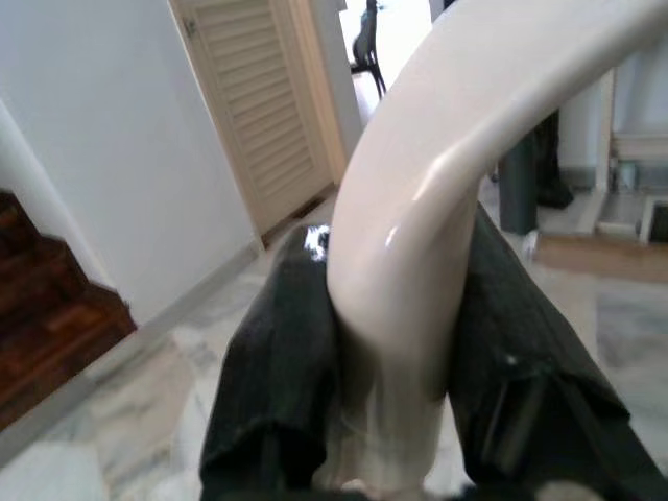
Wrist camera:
the spot at (x=388, y=468) depth value - 83 mm
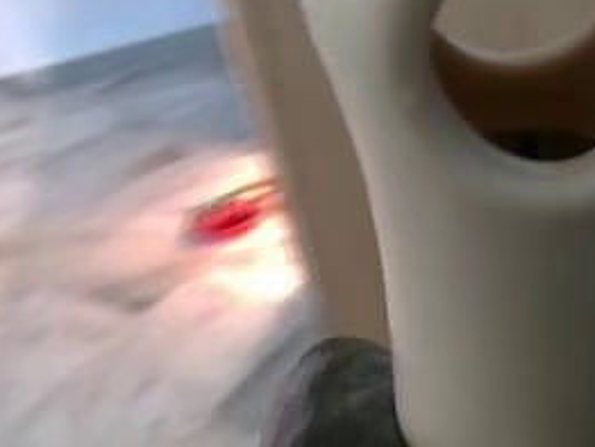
the spot at (x=416, y=343) depth value - 69 mm
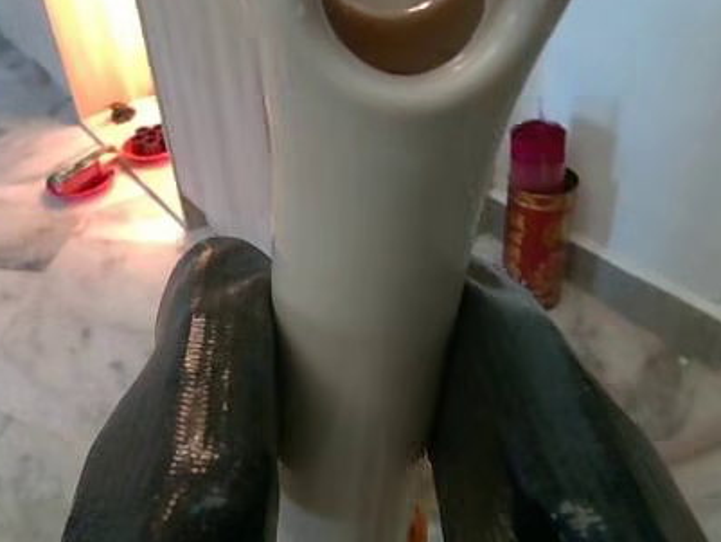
the hanging eye at (x=409, y=78) depth value - 60 mm
